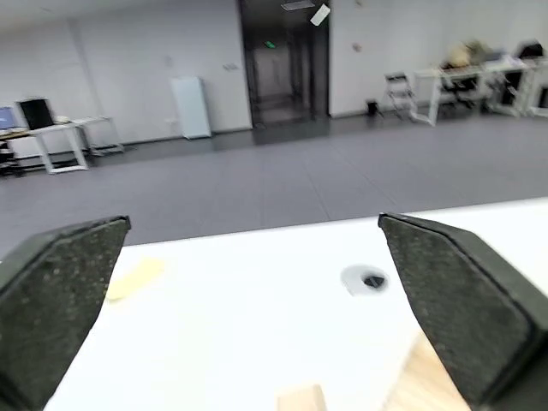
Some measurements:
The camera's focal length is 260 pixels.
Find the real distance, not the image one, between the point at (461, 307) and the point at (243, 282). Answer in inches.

12.0 inches

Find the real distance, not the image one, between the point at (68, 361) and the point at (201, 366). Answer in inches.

8.5 inches

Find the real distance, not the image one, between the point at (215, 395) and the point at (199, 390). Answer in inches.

0.7 inches

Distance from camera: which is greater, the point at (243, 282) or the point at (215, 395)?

The point at (243, 282)

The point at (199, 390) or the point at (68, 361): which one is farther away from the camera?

The point at (199, 390)

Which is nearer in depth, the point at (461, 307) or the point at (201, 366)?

The point at (461, 307)

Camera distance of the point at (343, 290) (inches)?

12.3 inches

